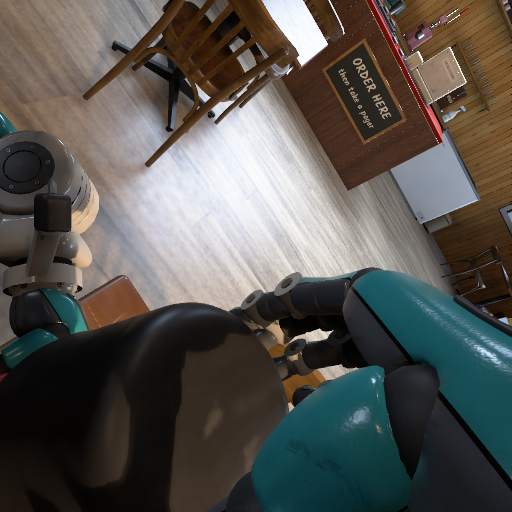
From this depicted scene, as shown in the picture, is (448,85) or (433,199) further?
(433,199)

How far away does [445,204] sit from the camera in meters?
5.43

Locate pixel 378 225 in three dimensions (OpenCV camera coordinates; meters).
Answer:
(1.332, -0.332, 4.129)

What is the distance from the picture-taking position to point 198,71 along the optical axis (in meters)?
1.41

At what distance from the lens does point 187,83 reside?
80.20 inches

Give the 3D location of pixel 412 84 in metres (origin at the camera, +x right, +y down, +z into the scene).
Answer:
(1.289, -1.412, 3.127)

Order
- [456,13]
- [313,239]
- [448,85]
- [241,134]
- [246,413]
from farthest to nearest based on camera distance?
[456,13], [448,85], [313,239], [241,134], [246,413]

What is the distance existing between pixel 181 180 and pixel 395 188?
4.40m

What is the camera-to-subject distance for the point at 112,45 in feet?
5.84

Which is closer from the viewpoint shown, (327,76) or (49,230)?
(49,230)

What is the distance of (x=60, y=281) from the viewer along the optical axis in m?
0.23

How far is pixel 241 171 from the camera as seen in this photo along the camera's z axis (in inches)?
90.70

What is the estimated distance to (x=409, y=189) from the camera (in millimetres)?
5509

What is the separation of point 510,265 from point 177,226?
6300 mm

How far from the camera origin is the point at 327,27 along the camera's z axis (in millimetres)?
2192

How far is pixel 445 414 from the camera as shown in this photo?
0.155 feet

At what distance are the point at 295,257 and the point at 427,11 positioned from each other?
4.55 m

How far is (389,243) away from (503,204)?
2819 millimetres

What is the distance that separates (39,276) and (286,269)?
2.09 metres

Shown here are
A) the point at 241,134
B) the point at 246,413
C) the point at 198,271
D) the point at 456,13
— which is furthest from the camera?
the point at 456,13

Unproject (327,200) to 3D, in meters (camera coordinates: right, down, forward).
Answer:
(0.608, -0.472, 3.230)

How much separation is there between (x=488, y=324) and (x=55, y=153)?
0.821 feet
